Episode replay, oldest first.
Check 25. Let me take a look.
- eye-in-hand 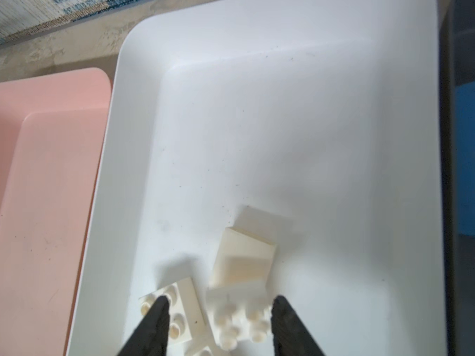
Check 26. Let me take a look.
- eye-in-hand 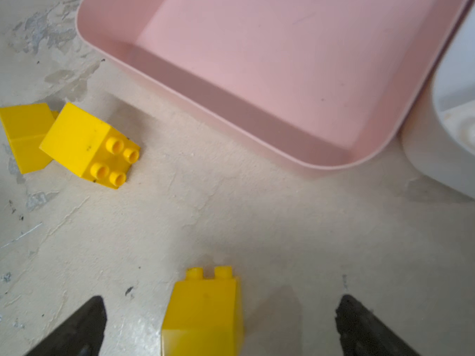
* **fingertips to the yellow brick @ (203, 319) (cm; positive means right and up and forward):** -0.7, -0.8, +0.4
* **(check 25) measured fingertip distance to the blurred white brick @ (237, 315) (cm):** 4.9
